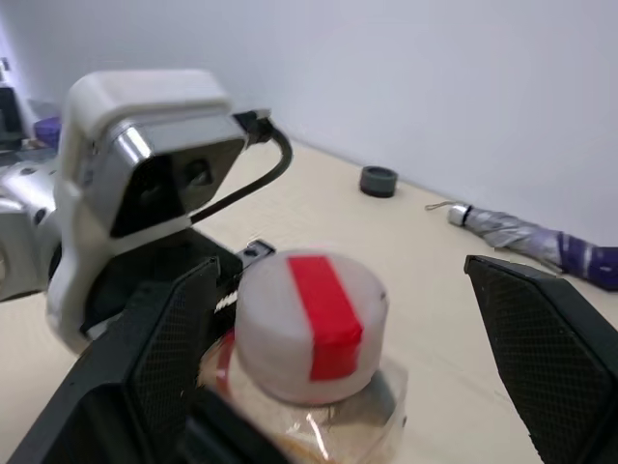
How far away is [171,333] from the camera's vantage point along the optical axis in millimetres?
74

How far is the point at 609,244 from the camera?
52.8cm

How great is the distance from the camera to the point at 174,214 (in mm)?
140

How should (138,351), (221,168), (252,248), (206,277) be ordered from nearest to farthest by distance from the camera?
1. (138,351)
2. (206,277)
3. (221,168)
4. (252,248)

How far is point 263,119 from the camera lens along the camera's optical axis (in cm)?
15.1

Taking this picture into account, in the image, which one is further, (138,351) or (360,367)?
(360,367)

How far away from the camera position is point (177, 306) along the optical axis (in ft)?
0.254

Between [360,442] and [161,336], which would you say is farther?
[360,442]

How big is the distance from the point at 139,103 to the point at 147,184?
0.022 metres

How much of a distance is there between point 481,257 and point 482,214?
0.498 meters

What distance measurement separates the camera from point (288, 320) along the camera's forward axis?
9.9cm

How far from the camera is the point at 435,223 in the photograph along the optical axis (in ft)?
1.875

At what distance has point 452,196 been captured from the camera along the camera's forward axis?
2.132 feet

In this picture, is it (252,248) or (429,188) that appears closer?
(252,248)

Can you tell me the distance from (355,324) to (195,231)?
92 millimetres

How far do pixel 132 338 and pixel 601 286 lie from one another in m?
0.571

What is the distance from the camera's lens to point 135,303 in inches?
2.94

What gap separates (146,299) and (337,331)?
0.149 feet

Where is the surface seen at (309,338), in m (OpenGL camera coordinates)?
(0.002, -0.025, -0.093)

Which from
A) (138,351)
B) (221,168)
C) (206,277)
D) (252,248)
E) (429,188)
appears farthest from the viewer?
(429,188)

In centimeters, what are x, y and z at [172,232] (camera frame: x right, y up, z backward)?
(-5.3, 0.1, -15.3)

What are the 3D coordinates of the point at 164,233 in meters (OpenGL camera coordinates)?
(-0.054, 0.001, -0.149)

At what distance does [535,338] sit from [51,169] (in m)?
0.207
